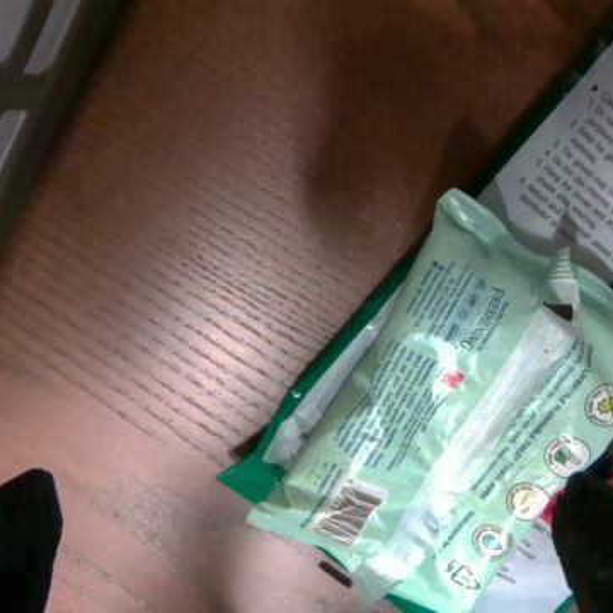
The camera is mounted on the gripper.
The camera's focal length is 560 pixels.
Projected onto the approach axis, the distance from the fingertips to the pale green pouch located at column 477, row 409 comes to 6.5 centimetres.
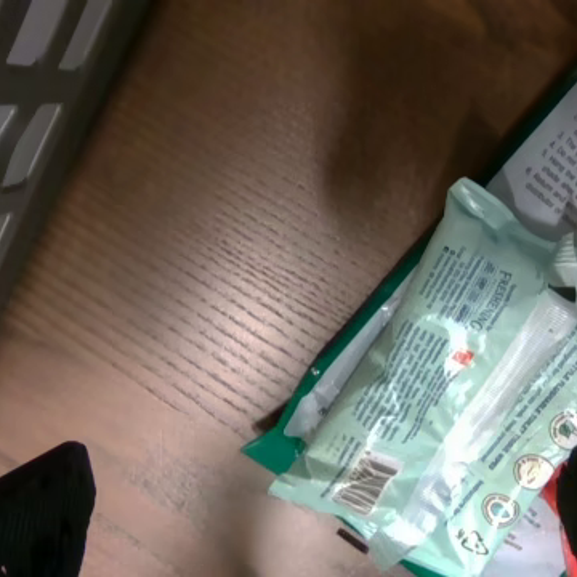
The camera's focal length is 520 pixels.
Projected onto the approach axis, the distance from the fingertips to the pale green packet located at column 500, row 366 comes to 6.5 centimetres.
